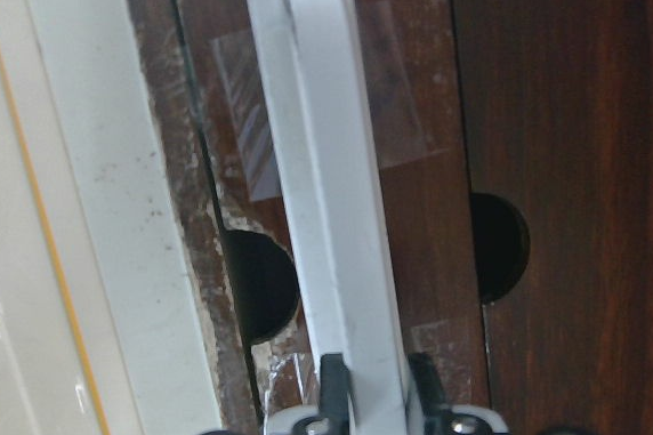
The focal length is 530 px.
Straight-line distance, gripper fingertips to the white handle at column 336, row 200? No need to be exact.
Around 0.06 m
